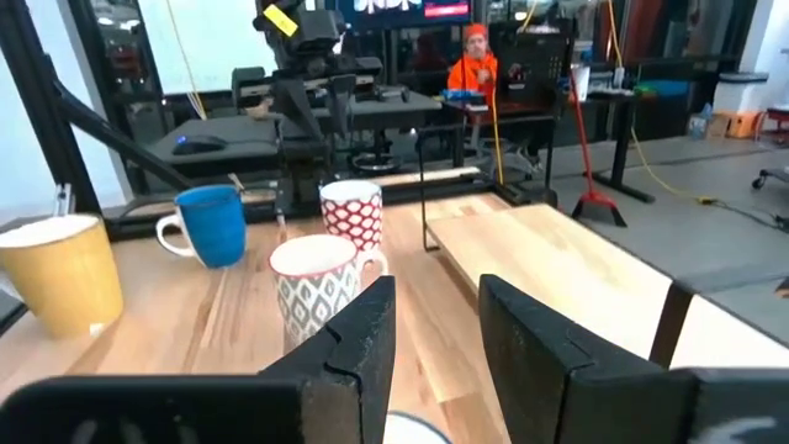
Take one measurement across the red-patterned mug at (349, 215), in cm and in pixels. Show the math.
Real size ≈ 7.6 cm
Opposite edges: (323, 215), (381, 215)
Size in pixels = 381 − 323 = 58 px
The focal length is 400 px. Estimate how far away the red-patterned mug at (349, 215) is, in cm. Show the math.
Depth = focal length × real size ÷ size in pixels = 400 × 7.6 ÷ 58 = 52.4 cm
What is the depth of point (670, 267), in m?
2.067
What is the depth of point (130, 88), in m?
2.954
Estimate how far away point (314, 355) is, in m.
0.063
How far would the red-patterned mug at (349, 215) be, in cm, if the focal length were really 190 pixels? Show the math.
Depth = focal length × real size ÷ size in pixels = 190 × 7.6 ÷ 58 = 24.9 cm
